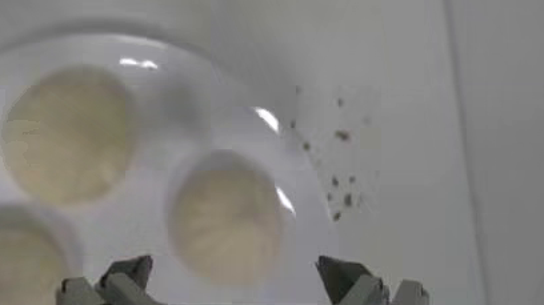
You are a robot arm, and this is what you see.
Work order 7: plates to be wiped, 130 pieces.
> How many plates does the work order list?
The work order lists 130 plates.
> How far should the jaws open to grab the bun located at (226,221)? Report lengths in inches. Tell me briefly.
That'd be about 3.3 inches.
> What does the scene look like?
A shiny white plate holds pale, round, bun-like pieces, seen from above. Small brown crumbs or bits are scattered on the white surface to its right. Two dark gripper fingers show at the bottom edge.
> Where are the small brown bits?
They are on the white surface, to the right of the plate.
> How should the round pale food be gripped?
Gently, with a light squeeze.
